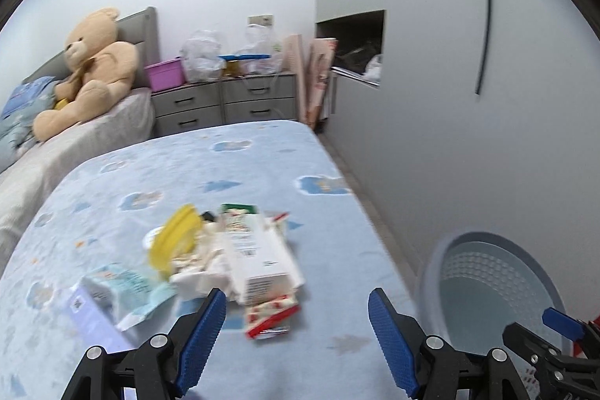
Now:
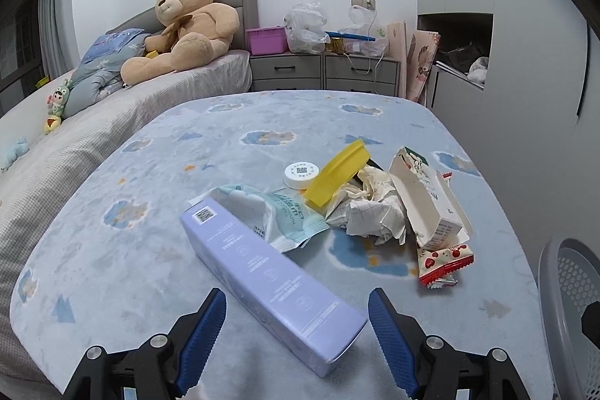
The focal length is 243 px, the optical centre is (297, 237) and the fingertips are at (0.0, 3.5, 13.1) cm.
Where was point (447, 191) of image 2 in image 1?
[280, 236]
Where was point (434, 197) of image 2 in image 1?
[248, 255]
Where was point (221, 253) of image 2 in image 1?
[88, 336]
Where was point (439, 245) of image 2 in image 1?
[262, 298]
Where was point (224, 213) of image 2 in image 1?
[88, 301]
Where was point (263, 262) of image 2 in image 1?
[110, 342]
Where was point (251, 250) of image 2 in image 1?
[103, 333]
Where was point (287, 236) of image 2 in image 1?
[134, 312]
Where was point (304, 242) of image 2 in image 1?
[149, 314]
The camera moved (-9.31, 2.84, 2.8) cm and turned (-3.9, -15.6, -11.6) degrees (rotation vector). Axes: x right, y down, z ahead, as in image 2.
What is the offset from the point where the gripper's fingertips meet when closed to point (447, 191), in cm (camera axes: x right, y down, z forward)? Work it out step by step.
Same point in image 1: (280, 236)
Lens distortion: too large to triangulate
Estimated depth ~ 18.1 cm
Right of the camera ~ 13.3 cm
Down from the camera ~ -4.1 cm
From the fingertips = (right, down, depth) - fingertips = (13.3, -4.1, 18.1) - (0.0, 3.5, 13.1) = (13.3, -7.6, 5.0) cm
Is that point where the fingertips would close? no
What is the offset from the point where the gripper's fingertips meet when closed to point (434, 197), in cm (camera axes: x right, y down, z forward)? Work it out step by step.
Same point in image 1: (248, 255)
Lens distortion: too large to triangulate
Estimated depth ~ 16.1 cm
Right of the camera ~ 10.4 cm
Down from the camera ~ -3.0 cm
From the fingertips = (right, down, depth) - fingertips = (10.4, -3.0, 16.1) - (0.0, 3.5, 13.1) = (10.4, -6.5, 3.0) cm
Is that point where the fingertips would close? no
